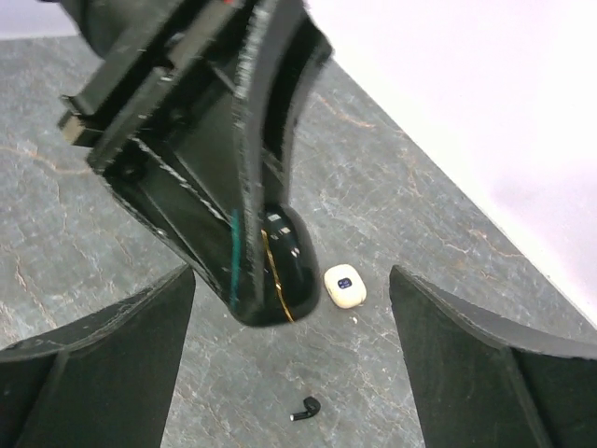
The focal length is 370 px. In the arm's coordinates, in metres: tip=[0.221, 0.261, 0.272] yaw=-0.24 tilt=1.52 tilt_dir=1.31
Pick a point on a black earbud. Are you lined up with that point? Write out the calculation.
Black earbud: at (312, 405)
Spot straight below the gripper: (292, 275)
Error right in the picture ≈ 0.096 m
Error up in the picture ≈ 0.004 m
Picture right, in the arm's axes = (cos(yaw), sin(yaw)) = (cos(-0.24), sin(-0.24)) = (0.971, -0.238)
Picture up, in the arm's axes = (-sin(yaw), cos(yaw)) = (0.238, 0.971)
Move = error right * picture right + error up * picture up = 0.096 * (0.971, -0.238) + 0.004 * (0.238, 0.971) = (0.094, -0.019) m
New position = tip + move = (0.221, 0.261) + (0.094, -0.019) = (0.315, 0.242) m
Length of the move = sqrt(0.094^2 + (-0.019)^2) = 0.096 m
Lined up (within 0.02 m)? 0.096 >= 0.02, so no
